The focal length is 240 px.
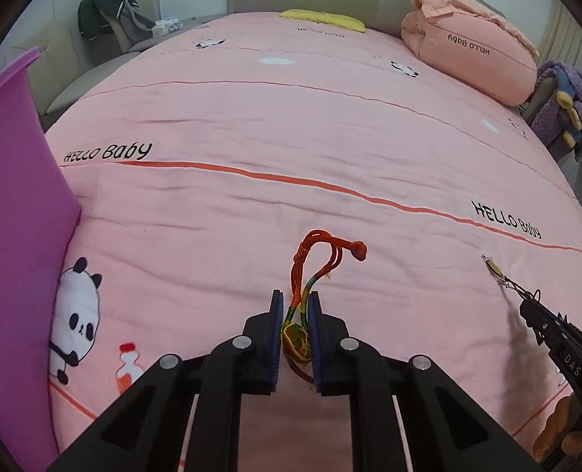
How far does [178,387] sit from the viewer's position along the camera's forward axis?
58mm

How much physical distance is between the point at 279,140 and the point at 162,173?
13.2cm

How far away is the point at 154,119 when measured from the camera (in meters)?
0.262

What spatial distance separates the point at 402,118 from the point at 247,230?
0.315 metres

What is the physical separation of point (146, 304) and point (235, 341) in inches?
4.19

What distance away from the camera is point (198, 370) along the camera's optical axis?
0.069 metres

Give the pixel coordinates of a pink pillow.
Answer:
(468, 54)

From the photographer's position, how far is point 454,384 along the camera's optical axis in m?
0.050

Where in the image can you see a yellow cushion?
(322, 18)

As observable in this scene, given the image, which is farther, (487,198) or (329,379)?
(487,198)

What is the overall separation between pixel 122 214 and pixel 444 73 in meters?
1.164

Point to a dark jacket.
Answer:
[106, 12]

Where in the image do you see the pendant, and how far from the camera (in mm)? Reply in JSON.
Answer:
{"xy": [493, 268], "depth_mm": 185}

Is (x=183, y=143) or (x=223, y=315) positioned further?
(x=183, y=143)

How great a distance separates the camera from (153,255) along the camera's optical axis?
163 millimetres

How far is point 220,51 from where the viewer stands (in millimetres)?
448

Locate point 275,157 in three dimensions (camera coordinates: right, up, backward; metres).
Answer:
(-0.016, 0.080, -0.232)

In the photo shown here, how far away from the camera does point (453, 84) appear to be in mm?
579

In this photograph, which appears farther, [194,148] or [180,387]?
[194,148]

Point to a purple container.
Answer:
(17, 211)

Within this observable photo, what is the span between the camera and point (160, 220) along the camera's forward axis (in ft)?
0.590

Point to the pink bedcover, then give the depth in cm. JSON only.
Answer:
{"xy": [295, 135], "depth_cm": 25.7}

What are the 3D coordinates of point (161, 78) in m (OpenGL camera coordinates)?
(-0.269, 0.325, -0.350)
